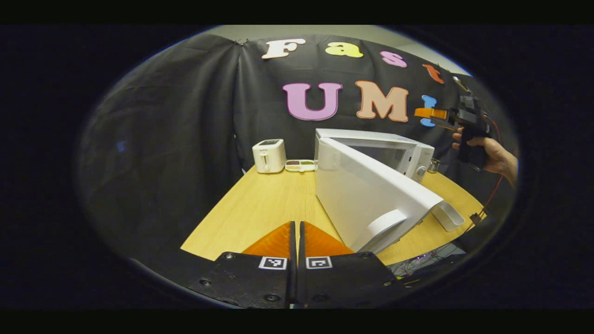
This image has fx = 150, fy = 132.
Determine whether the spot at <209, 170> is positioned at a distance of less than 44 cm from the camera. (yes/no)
No.
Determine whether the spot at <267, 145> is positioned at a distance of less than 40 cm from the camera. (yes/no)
No.
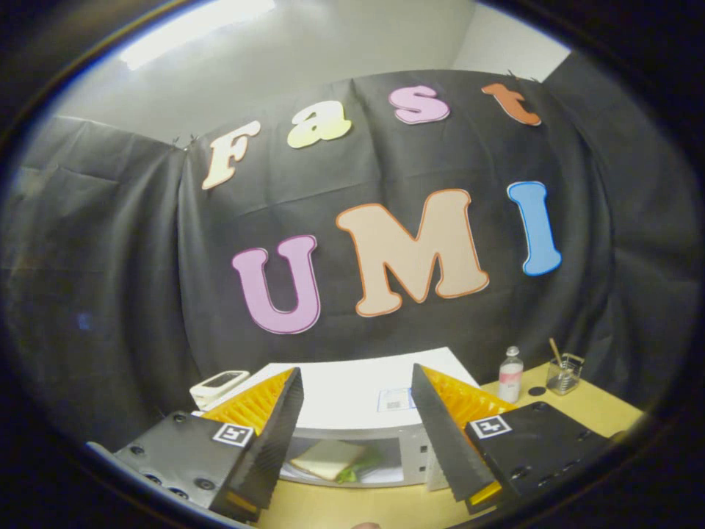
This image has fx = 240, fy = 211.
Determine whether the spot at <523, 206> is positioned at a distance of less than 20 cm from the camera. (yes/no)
No.
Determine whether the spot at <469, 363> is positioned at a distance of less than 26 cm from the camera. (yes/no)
No.
